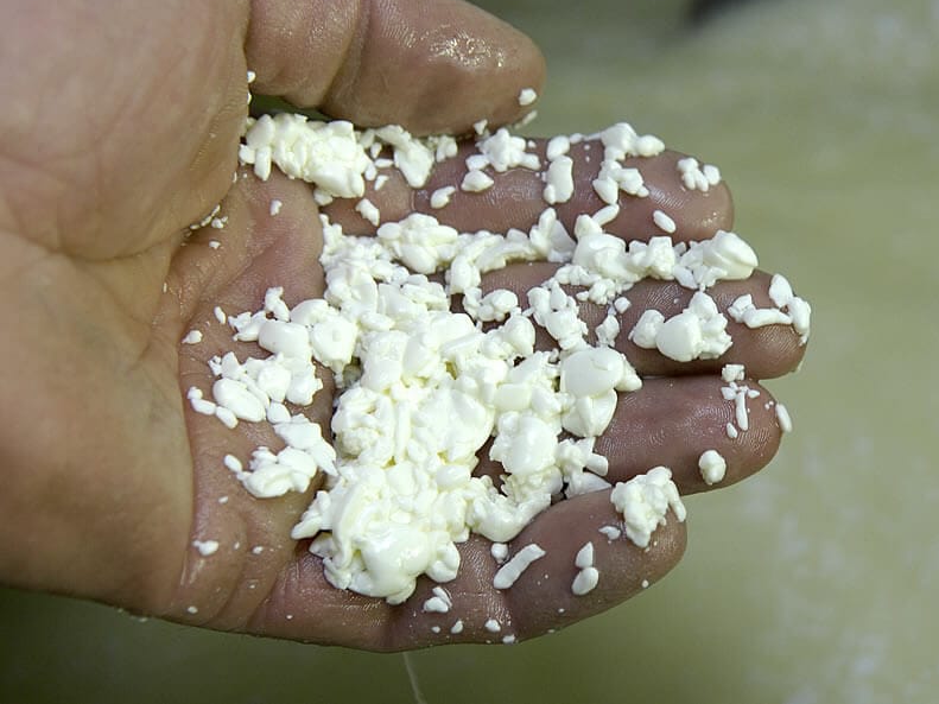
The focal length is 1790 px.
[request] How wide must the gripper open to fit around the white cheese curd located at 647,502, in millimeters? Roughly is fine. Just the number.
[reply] 13
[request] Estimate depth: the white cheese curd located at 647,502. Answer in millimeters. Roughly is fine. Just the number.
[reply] 300
